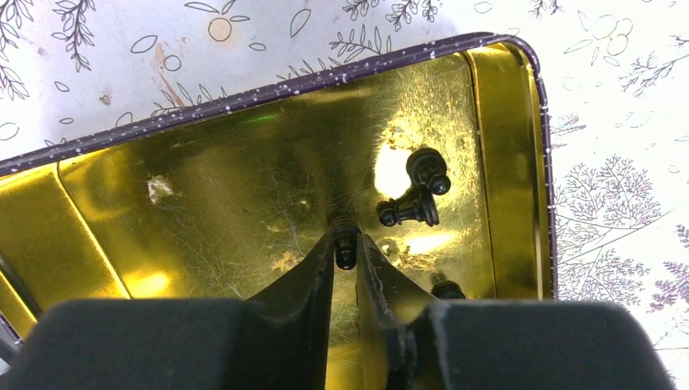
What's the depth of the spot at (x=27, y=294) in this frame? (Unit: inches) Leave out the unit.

4.4

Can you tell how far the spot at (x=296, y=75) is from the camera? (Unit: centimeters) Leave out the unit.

13.6

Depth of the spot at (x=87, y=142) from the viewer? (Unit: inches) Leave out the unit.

3.5

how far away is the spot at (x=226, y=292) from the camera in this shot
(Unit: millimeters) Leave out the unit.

165

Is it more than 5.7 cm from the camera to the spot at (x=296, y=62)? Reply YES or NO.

YES

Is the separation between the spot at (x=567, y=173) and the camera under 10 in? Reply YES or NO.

YES

